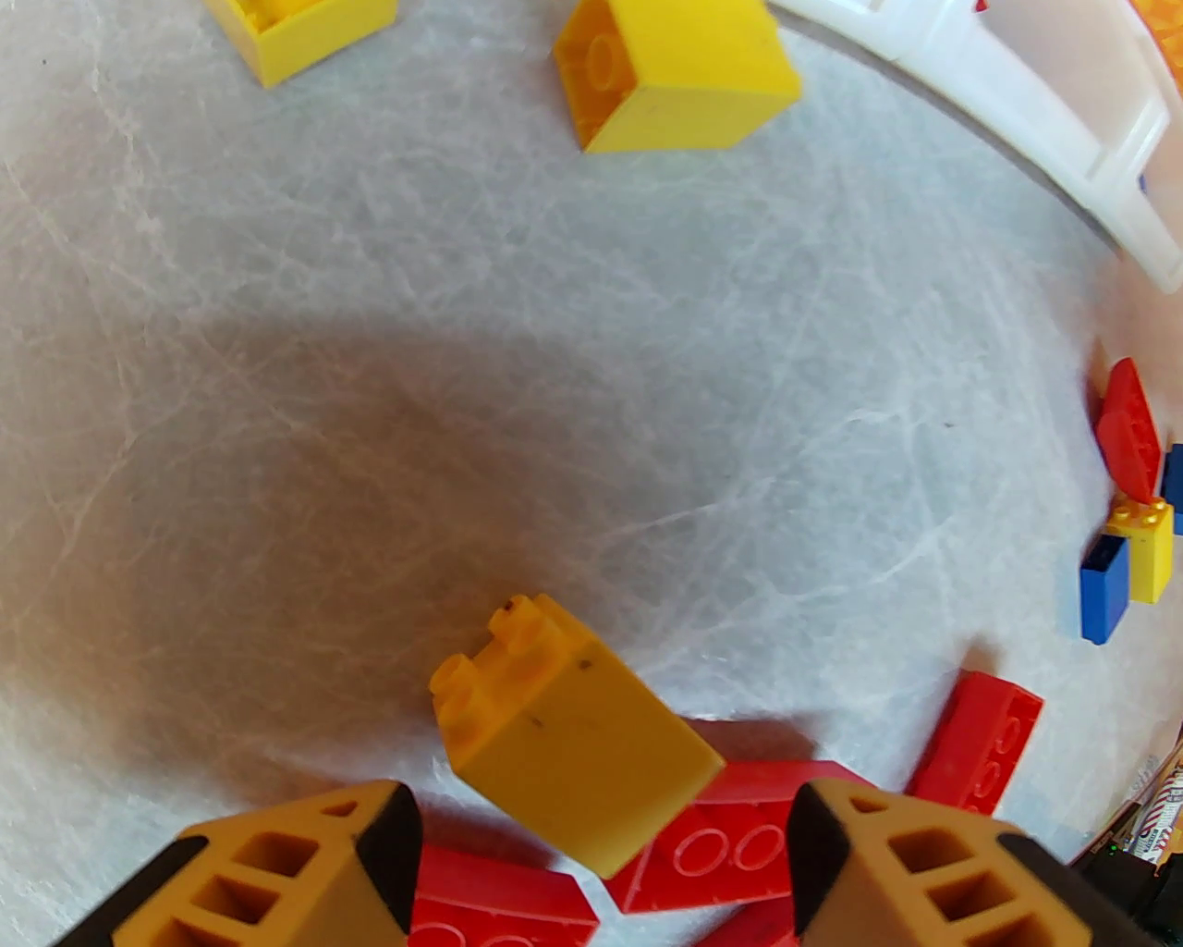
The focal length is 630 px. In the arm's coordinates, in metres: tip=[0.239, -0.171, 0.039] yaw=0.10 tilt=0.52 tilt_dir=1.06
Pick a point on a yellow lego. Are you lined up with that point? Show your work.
Yellow lego: pixel (548, 725)
Where the gripper would land: (553, 780)
Offset right in the picture ≈ -0.001 m
Offset up in the picture ≈ 0.010 m
Picture right, in the arm's axes = (cos(yaw), sin(yaw)) = (cos(0.10), sin(0.10)) = (0.995, 0.100)
Picture up, in the arm's axes = (-sin(yaw), cos(yaw)) = (-0.100, 0.995)
Move = offset right × picture right + offset up × picture up = -0.001 × (0.995, 0.100) + 0.010 × (-0.100, 0.995) = (-0.002, 0.010) m
Goal = tip + move = (0.239, -0.171) + (-0.002, 0.010) = (0.237, -0.161) m
Length of the move = √((-0.002)² + 0.010²) = 0.010 m
Lined up (within 0.02 m)? 0.010 < 0.02, so yes
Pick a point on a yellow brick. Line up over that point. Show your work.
Yellow brick: pixel (281, 37)
Where the gripper would land: (553, 780)
Offset right in the picture ≈ -0.051 m
Offset up in the picture ≈ 0.132 m
Picture right, in the arm's axes = (cos(yaw), sin(yaw)) = (cos(0.10), sin(0.10)) = (0.995, 0.100)
Picture up, in the arm's axes = (-sin(yaw), cos(yaw)) = (-0.100, 0.995)
Move = offset right × picture right + offset up × picture up = -0.051 × (0.995, 0.100) + 0.132 × (-0.100, 0.995) = (-0.064, 0.126) m
Goal = tip + move = (0.239, -0.171) + (-0.064, 0.126) = (0.175, -0.045) m
Length of the move = √((-0.064)² + 0.126²) = 0.141 m
Lined up already (within 0.02 m)? 0.141 ≥ 0.02, so no
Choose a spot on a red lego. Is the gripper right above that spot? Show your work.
Red lego: pixel (975, 747)
Where the gripper would land: (553, 780)
Offset right in the picture ≈ 0.138 m
Offset up in the picture ≈ -0.035 m, after correcting for the viewing angle (in raw pixels, the point is above the landing spot)
Picture right, in the arm's axes = (cos(yaw), sin(yaw)) = (cos(0.10), sin(0.10)) = (0.995, 0.100)
Picture up, in the arm's axes = (-sin(yaw), cos(yaw)) = (-0.100, 0.995)
Move = offset right × picture right + offset up × picture up = 0.138 × (0.995, 0.100) + (-0.035) × (-0.100, 0.995) = (0.141, -0.021) m
Goal = tip + move = (0.239, -0.171) + (0.141, -0.021) = (0.380, -0.192) m
Length of the move = √(0.141² + (-0.021)²) = 0.143 m
Lined up (within 0.02 m)? 0.143 ≥ 0.02, so no
